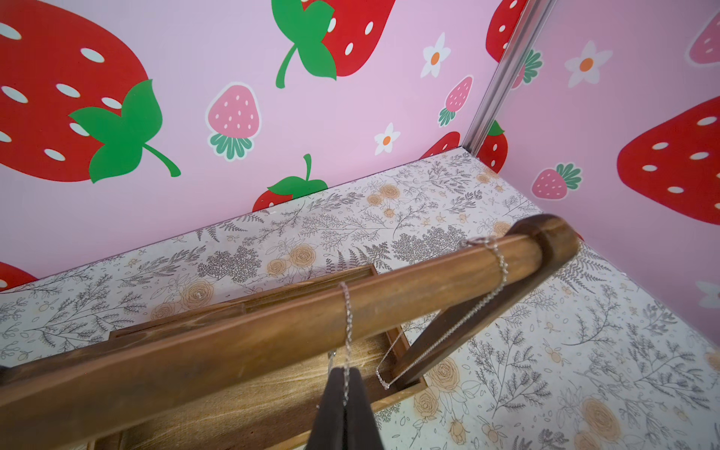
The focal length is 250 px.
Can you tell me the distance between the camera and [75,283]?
1.070 feet

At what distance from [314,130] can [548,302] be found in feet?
1.377

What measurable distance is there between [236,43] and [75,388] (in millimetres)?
330

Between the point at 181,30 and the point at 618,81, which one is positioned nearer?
the point at 181,30

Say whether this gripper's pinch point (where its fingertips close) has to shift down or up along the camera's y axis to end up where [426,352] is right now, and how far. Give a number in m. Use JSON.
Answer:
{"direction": "down", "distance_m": 0.035}

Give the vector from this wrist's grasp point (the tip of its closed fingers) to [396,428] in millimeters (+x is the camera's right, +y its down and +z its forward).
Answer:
(46, 136, 162)

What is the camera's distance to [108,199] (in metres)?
0.318

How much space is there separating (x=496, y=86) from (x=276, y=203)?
50.0 cm

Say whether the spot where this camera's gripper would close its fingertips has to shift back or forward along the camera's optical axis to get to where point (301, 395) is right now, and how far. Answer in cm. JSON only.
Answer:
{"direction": "forward", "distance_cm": 16.9}

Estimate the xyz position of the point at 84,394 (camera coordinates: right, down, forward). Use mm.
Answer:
(-60, 34, 56)

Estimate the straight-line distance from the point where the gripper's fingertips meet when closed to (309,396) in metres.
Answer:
0.206

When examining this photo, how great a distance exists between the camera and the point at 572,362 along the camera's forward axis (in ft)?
1.016

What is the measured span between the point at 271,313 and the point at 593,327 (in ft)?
1.485

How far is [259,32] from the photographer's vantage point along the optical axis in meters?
0.285

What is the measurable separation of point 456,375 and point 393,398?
0.095 metres

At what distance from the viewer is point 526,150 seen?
0.536 m

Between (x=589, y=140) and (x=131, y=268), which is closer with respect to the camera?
(x=131, y=268)

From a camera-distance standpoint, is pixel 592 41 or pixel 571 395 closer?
pixel 571 395

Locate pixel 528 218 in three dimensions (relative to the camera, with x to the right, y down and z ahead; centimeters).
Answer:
(7.2, -0.6, 10.2)

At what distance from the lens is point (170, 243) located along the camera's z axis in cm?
37.2

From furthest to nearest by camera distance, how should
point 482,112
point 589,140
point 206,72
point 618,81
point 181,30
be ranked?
point 482,112
point 589,140
point 618,81
point 206,72
point 181,30

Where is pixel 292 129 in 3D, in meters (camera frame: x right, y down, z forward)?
(-0.089, -0.147, 0.381)

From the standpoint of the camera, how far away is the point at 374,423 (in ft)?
0.219

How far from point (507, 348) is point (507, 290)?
0.842ft

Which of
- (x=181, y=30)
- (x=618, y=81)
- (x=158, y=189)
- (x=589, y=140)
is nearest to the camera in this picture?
(x=181, y=30)

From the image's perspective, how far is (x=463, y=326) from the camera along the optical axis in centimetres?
15.1

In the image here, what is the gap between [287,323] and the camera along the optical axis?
2.76 inches
